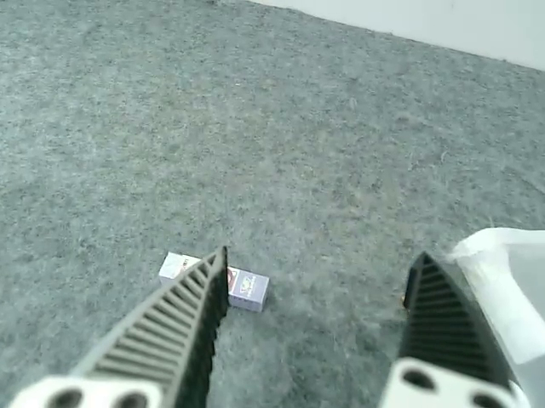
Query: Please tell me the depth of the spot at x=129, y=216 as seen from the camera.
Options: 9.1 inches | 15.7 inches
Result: 9.1 inches
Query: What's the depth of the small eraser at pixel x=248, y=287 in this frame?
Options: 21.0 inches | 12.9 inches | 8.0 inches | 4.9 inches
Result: 8.0 inches
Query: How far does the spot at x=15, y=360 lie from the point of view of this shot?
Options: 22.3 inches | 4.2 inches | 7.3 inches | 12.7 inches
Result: 7.3 inches
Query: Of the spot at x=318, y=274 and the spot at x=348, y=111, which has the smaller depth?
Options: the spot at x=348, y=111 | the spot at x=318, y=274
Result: the spot at x=318, y=274
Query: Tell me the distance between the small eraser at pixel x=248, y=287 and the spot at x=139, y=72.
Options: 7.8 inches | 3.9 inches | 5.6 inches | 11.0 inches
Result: 7.8 inches
